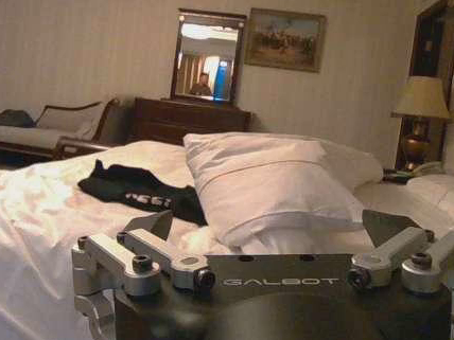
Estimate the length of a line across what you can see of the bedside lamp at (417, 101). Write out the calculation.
Actual size ≈ 52.0 cm
Opposite edges: (412, 76), (428, 146)
Apparent size = √((428 - 412)² + (146 - 76)²) = 72 px
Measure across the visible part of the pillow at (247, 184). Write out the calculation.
Actual size ≈ 35.9 cm
Opposite edges: (197, 192), (331, 173)
Apparent size = √((331 - 197)² + (192 - 173)²) = 135 px
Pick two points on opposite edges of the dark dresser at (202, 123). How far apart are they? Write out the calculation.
Actual size ≈ 111.2 cm
Opposite edges: (133, 117), (249, 128)
Apparent size = √((249 - 133)² + (128 - 117)²) = 117 px
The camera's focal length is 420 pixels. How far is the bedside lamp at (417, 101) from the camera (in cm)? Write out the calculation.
Distance from the camera = focal length × actual size / apparent size = 420 × 52.0 / 72 = 303.3 cm
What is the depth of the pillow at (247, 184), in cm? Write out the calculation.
Distance from the camera = focal length × actual size / apparent size = 420 × 35.9 / 135 = 111.7 cm
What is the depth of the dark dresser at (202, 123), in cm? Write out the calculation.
Distance from the camera = focal length × actual size / apparent size = 420 × 111.2 / 117 = 399.2 cm
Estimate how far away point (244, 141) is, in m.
1.184
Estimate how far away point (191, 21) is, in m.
4.358
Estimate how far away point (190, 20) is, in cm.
435.9
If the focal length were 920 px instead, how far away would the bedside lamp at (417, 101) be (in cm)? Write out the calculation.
Distance from the camera = focal length × actual size / apparent size = 920 × 52.0 / 72 = 664.4 cm
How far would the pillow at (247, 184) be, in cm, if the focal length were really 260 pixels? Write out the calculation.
Distance from the camera = focal length × actual size / apparent size = 260 × 35.9 / 135 = 69.1 cm
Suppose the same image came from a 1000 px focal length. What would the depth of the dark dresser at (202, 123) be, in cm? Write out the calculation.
Distance from the camera = focal length × actual size / apparent size = 1000 × 111.2 / 117 = 950.4 cm
